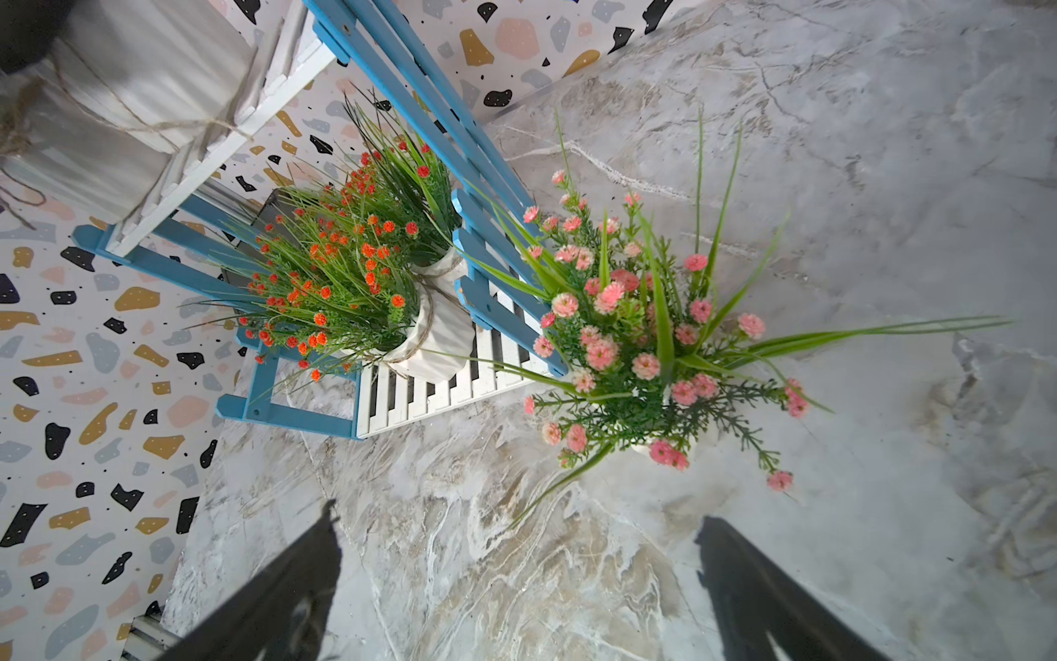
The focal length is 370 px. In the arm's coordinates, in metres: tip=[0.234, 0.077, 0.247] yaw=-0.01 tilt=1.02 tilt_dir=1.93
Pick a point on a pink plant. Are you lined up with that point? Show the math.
Pink plant: at (750, 322)
Where the gripper would land if lowered vertically: (681, 531)
Error right in the picture: about 0.067 m
Error up in the picture: about 0.077 m
Picture right, in the arm's axes = (cos(yaw), sin(yaw)) = (cos(-0.01), sin(-0.01)) = (1.000, -0.010)
Picture up, in the arm's axes = (-sin(yaw), cos(yaw)) = (0.010, 1.000)
Move = error right * picture right + error up * picture up = 0.067 * (1.000, -0.010) + 0.077 * (0.010, 1.000) = (0.068, 0.076) m
Target = tip + move = (0.234, 0.077) + (0.068, 0.076) = (0.302, 0.153) m
Length of the move = sqrt(0.068^2 + 0.076^2) = 0.102 m
Lined up (within 0.02 m)? 0.102 >= 0.02, so no
